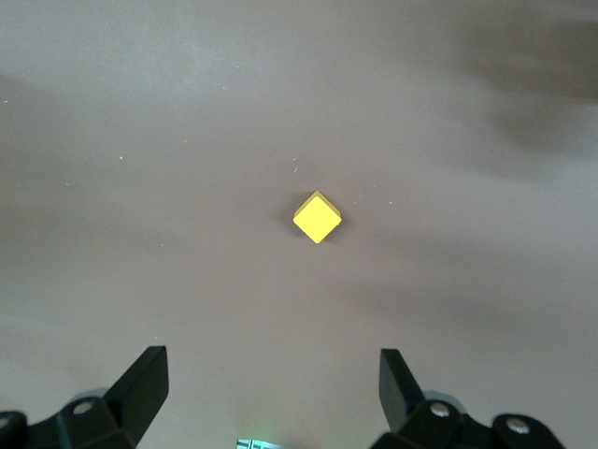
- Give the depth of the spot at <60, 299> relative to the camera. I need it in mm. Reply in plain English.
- The spot at <60, 299> is at a depth of 627 mm.
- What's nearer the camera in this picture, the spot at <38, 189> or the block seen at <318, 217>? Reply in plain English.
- Of the block seen at <318, 217> and the spot at <38, 189>, the one nearer the lens is the block seen at <318, 217>.
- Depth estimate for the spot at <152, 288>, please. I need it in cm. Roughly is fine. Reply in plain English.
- The depth of the spot at <152, 288> is 61 cm.
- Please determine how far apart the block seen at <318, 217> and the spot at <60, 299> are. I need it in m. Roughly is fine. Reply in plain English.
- The block seen at <318, 217> and the spot at <60, 299> sit about 0.48 m from each other.
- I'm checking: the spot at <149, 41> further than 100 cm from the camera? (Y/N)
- N
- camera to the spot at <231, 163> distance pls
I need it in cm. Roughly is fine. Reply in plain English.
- The estimated depth of the spot at <231, 163> from the camera is 54 cm.
